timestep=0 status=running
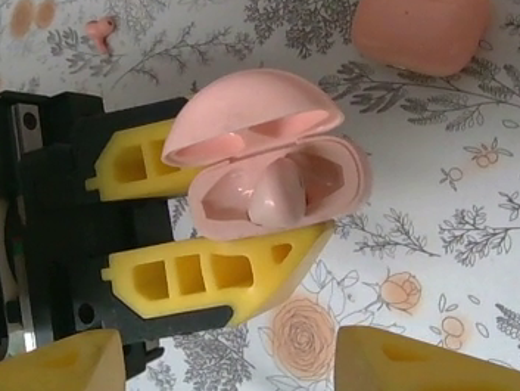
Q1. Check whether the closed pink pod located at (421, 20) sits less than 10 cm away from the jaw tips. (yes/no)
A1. no

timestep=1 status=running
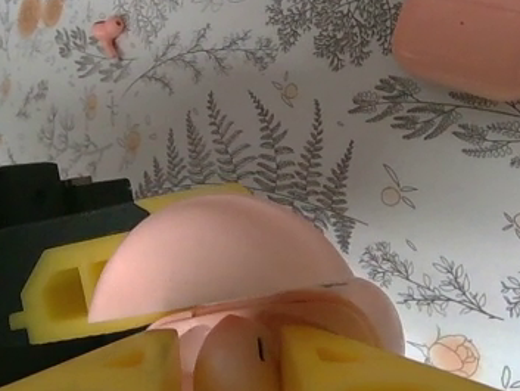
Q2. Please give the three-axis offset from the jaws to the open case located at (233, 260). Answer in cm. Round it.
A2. The move is 0 cm to the right, 2 cm up and 0 cm back.

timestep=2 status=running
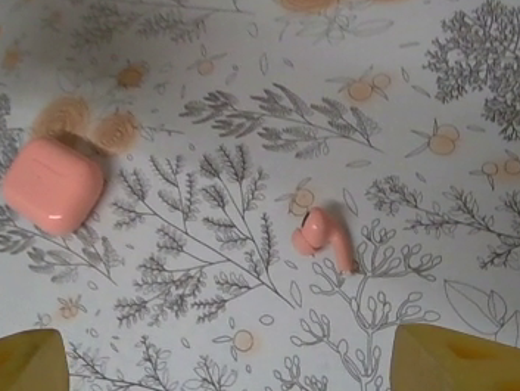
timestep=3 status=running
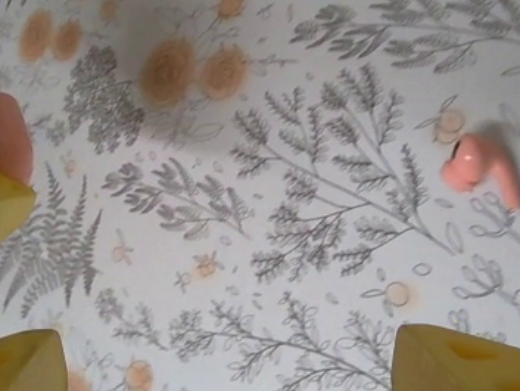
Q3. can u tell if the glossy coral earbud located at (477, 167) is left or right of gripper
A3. Right.

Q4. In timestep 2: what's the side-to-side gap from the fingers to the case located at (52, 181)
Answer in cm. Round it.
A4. For the case located at (52, 181): 9 cm to the left.

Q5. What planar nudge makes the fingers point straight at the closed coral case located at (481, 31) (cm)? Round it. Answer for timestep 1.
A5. That's 9 cm to the right and 2 cm up.

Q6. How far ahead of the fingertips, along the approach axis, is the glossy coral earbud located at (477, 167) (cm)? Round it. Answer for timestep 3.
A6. Roughly 11 cm.

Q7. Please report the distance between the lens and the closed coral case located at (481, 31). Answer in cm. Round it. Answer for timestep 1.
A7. Estimated at 20 cm.

